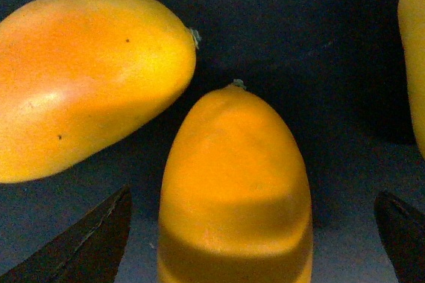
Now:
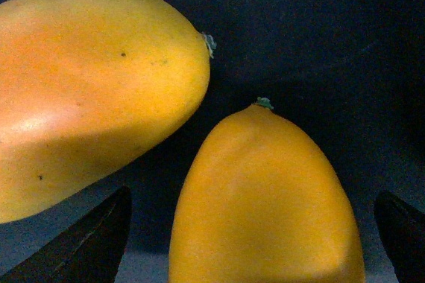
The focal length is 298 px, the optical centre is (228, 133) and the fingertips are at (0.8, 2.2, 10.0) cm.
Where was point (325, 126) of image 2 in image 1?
[293, 109]
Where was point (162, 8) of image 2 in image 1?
[157, 8]
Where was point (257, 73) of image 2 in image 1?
[237, 64]
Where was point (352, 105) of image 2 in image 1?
[314, 91]
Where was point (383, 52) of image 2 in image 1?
[341, 47]
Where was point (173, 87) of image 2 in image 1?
[165, 69]
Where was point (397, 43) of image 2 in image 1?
[350, 40]
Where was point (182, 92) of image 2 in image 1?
[173, 74]
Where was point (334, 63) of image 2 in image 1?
[300, 57]
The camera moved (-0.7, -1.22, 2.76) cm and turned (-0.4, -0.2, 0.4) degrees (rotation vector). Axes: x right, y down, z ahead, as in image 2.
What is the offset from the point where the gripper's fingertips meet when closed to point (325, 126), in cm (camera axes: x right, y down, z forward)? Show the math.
In image 1: (293, 109)
Lens distortion: small
With the camera's turn undone = (293, 109) rotated by (0.4, 0.2, -0.4) degrees = (294, 106)
Parallax in x = 294 − 325 = -31 px
Pixels from centre = 294 − 228 = 66 px
Depth = (focal length × move right − pixels from centre × move ahead) / parallax = (298 × (-0.7) − 66 × 2.76) / (-31) = (-208.6 − 182.16) / (-31) = -390.76 / (-31) = 12.6 cm
Right of the camera = (x − centre x) × depth / focal length = (325 − 228) × 12.6 / 298 = 4.1 cm
Down from the camera = (y − centre y) × depth / focal length = (126 − 133) × 12.6 / 298 = -0.3 cm
From the fingertips = (right, down, depth) − fingertips = (4.1, -0.3, 12.6) − (0.8, 2.2, 10.0) = (3.3, -2.5, 2.6) cm
Between the fingers? no
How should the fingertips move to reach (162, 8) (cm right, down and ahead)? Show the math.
In image 1: (157, 8)
Lens distortion: small
With the camera's turn undone = (157, 8) rotated by (0.4, 0.2, -0.4) degrees = (157, 6)
Parallax in x = 157 − 162 = -5 px, too small to triangulate
Estimated depth ≈ 8.7 cm
Right of the camera = (x − centre x) × depth / focal length = (162 − 228) × 8.7 / 298 = -1.9 cm
Down from the camera = (y − centre y) × depth / focal length = (8 − 133) × 8.7 / 298 = -3.6 cm
From the fingertips = (right, down, depth) − fingertips = (-1.9, -3.6, 8.7) − (0.8, 2.2, 10.0) = (-2.7, -5.8, -1.3) cm
Between the fingers? no
